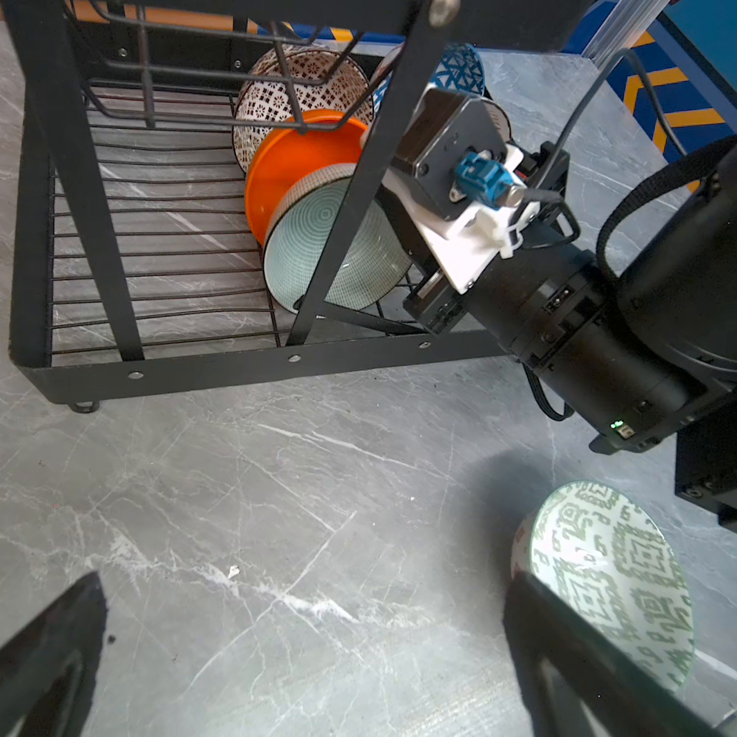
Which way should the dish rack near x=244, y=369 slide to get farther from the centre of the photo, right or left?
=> left
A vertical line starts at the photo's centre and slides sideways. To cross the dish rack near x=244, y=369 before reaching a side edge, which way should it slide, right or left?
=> left
